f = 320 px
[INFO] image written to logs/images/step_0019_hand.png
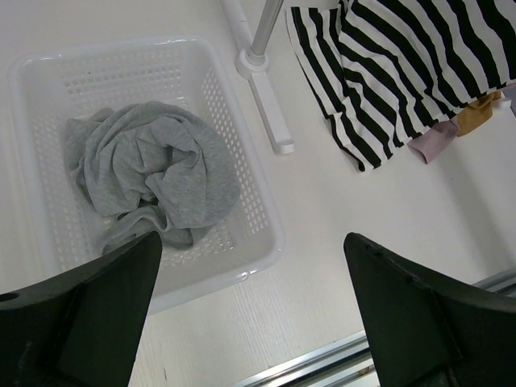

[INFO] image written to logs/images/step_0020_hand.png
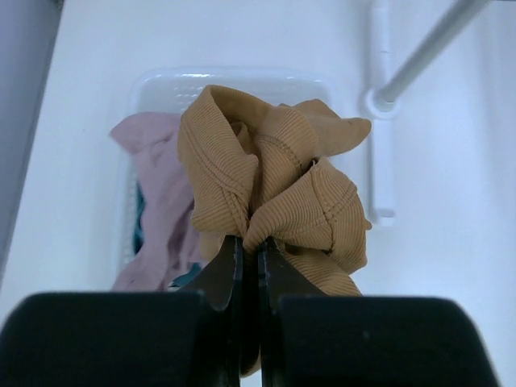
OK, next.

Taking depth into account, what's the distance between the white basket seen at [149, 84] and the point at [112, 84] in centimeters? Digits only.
15.4
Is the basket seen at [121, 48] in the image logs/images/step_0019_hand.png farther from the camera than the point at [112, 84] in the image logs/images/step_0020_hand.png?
No.
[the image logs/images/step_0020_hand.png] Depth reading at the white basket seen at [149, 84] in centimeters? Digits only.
40.4
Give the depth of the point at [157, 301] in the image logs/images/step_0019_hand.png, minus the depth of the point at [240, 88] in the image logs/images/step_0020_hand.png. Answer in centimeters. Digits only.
-7.9
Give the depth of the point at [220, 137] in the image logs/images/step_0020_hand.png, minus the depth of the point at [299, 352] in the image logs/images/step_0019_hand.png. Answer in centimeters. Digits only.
-31.5
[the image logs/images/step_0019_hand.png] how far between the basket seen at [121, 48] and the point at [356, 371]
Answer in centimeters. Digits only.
56.6
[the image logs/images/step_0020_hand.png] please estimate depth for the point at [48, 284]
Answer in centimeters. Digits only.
45.2
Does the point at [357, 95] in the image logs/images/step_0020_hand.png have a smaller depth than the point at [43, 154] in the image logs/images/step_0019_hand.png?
No.
